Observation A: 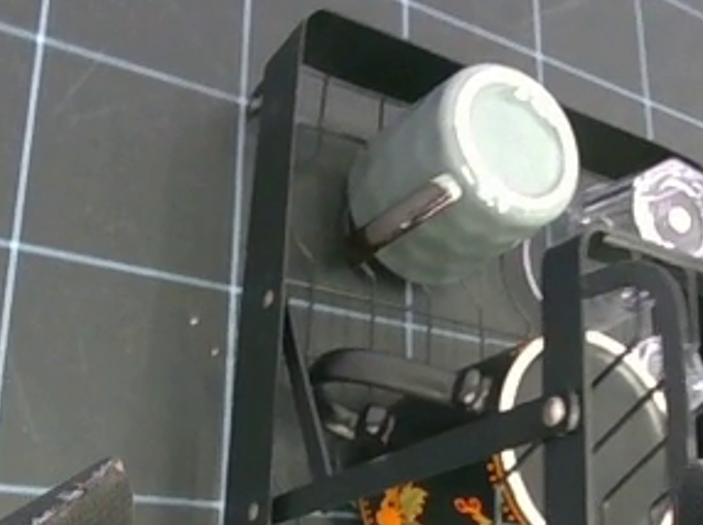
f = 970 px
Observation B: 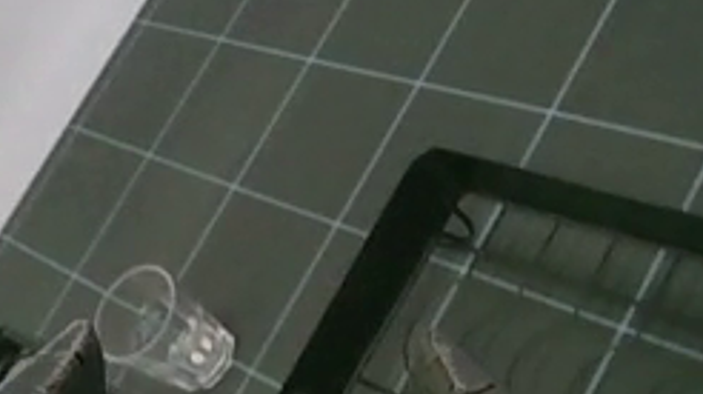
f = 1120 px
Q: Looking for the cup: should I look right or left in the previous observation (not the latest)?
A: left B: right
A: B
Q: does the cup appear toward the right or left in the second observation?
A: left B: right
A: A
